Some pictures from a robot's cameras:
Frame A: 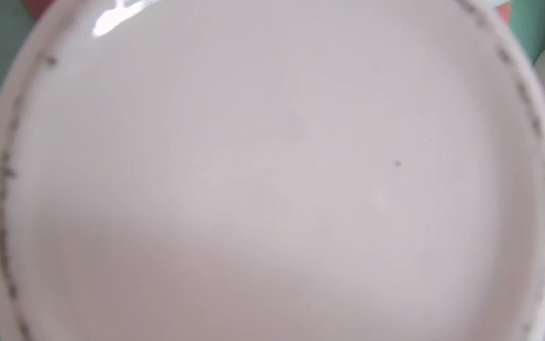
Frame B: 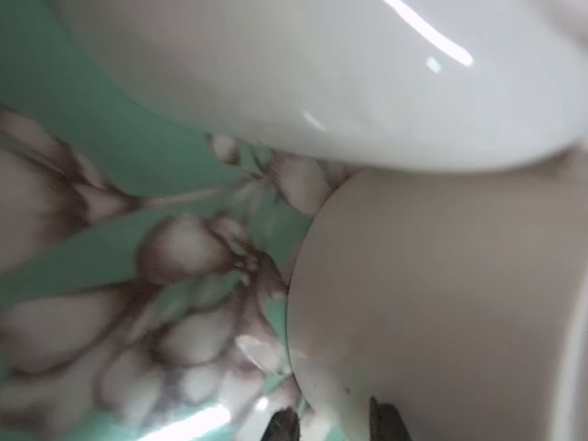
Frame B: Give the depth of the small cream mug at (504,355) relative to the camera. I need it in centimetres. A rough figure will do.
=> 8 centimeters.
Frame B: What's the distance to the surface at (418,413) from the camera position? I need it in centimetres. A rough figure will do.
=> 9 centimeters.
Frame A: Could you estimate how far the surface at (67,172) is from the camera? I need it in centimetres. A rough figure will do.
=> 6 centimeters.
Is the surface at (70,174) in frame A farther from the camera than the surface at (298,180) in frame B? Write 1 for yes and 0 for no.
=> 0
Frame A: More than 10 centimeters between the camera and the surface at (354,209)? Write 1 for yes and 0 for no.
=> 0
